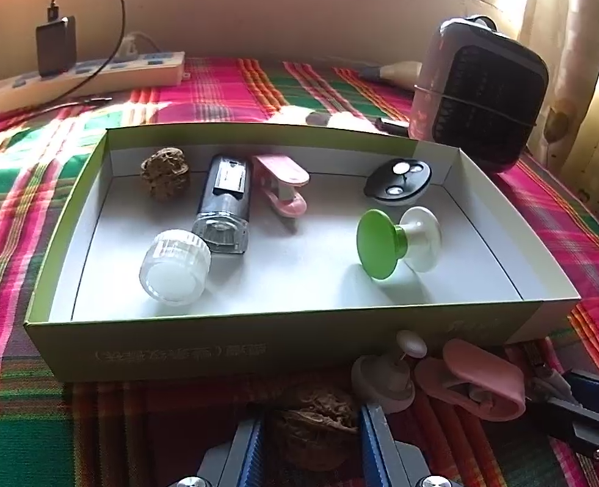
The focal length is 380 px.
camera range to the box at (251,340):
4.6 inches
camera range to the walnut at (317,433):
4.0 inches
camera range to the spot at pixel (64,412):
4.2 inches
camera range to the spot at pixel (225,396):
4.9 inches
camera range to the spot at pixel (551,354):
6.6 inches
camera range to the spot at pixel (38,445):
3.8 inches
